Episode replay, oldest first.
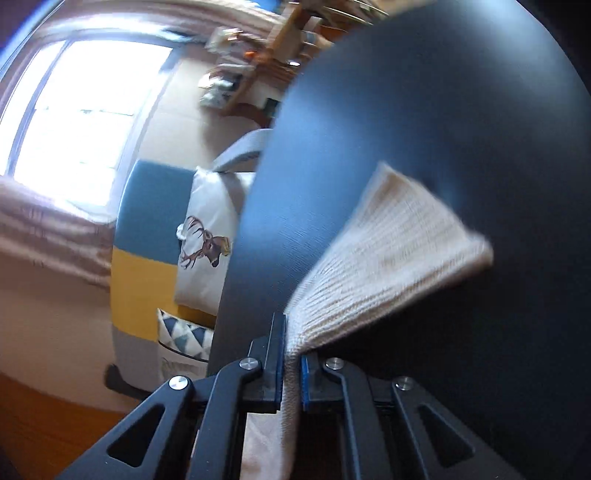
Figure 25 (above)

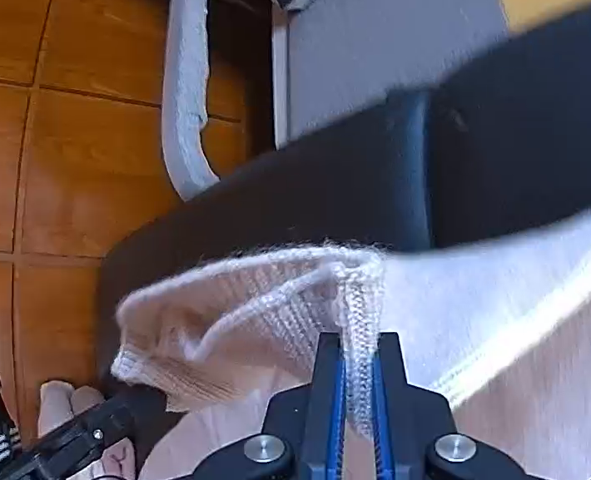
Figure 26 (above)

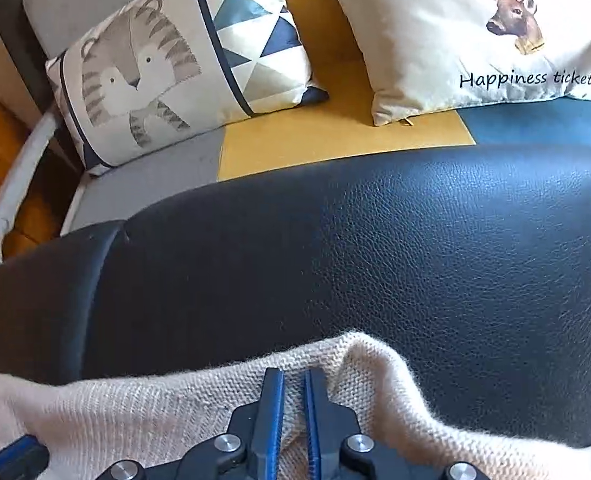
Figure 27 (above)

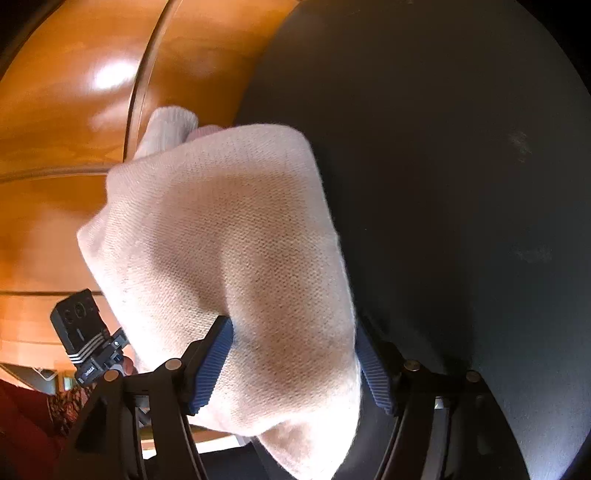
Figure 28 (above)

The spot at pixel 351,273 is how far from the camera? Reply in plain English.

Relative to the camera, the spot at pixel 351,273 sits at a depth of 128 mm.

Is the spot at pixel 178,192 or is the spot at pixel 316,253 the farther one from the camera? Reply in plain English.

Given the spot at pixel 178,192 and the spot at pixel 316,253, the farther one from the lens is the spot at pixel 178,192.

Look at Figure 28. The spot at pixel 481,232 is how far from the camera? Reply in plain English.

Relative to the camera, the spot at pixel 481,232 sits at a depth of 68 mm.

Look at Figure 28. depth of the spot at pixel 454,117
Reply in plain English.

The camera sees the spot at pixel 454,117 at a depth of 68 mm.

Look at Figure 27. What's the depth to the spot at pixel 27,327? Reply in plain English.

The distance between the camera and the spot at pixel 27,327 comes out to 213 mm.

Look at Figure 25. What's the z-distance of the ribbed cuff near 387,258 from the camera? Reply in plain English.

The ribbed cuff near 387,258 has a depth from the camera of 96 mm.

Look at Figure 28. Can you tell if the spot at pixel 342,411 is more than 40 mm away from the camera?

yes

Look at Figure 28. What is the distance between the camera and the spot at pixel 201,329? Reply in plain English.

The distance from the camera to the spot at pixel 201,329 is 113 mm.

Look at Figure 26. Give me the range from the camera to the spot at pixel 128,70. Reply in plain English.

From where the picture was taken, the spot at pixel 128,70 is about 1188 mm away.

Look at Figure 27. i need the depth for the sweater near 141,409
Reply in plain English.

The depth of the sweater near 141,409 is 126 mm.

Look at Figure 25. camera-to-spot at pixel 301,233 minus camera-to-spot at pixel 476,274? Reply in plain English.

The spot at pixel 301,233 sits deeper in the scene than the spot at pixel 476,274, by 116 mm.

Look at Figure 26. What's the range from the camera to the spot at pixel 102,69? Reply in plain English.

The spot at pixel 102,69 appears at a camera distance of 1148 mm.

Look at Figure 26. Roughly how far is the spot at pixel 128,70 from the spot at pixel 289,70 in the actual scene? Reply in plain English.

Straight-line distance, the spot at pixel 128,70 to the spot at pixel 289,70: 625 mm.

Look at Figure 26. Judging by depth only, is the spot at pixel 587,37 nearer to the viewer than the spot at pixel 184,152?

yes

